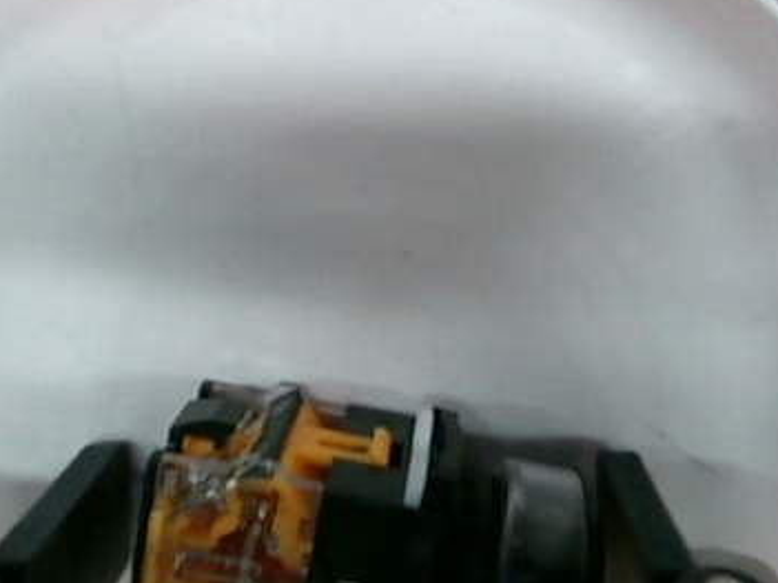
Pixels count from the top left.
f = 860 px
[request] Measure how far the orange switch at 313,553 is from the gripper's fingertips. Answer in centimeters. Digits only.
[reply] 4.6
